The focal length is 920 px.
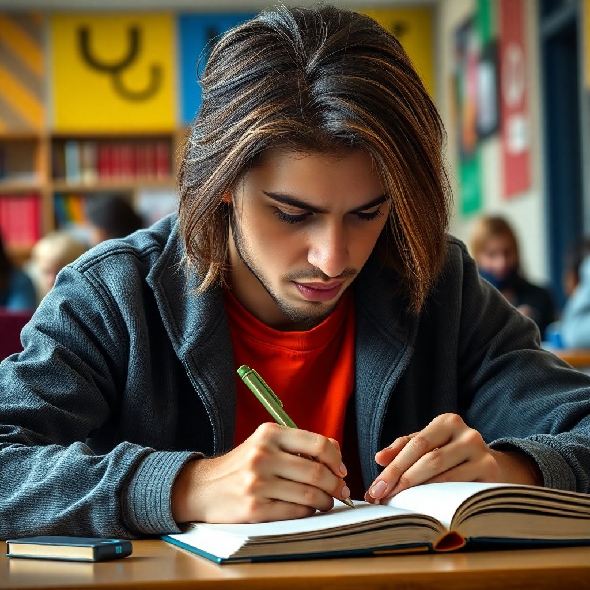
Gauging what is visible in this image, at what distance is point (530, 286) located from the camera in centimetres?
450

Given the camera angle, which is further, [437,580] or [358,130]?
[358,130]

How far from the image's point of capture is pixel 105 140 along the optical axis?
22.8 feet

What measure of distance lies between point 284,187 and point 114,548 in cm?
51

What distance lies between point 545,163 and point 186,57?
10.0 feet

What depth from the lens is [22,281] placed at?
4598mm

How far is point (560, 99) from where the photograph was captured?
5.02m

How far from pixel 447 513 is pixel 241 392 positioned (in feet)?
1.71

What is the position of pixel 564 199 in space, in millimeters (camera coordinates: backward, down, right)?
(-4965, -515, 1449)

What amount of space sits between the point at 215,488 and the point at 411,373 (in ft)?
1.58

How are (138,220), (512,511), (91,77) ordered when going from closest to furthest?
(512,511), (138,220), (91,77)

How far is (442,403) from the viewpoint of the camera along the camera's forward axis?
52.9 inches

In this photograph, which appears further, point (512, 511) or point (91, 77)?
point (91, 77)

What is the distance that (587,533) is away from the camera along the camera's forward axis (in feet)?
2.86

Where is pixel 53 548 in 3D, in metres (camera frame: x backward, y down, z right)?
(-0.82, 0.22, -0.21)

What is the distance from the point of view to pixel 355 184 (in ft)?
3.77

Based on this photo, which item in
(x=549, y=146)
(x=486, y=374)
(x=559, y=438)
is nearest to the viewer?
(x=559, y=438)

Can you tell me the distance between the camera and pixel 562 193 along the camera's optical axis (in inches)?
196

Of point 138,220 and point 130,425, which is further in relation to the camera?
point 138,220

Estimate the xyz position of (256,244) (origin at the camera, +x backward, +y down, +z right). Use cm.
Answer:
(-121, -7, -5)

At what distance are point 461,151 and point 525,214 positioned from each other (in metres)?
1.25

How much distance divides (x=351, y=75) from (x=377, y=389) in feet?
1.38

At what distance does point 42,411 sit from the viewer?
42.8 inches
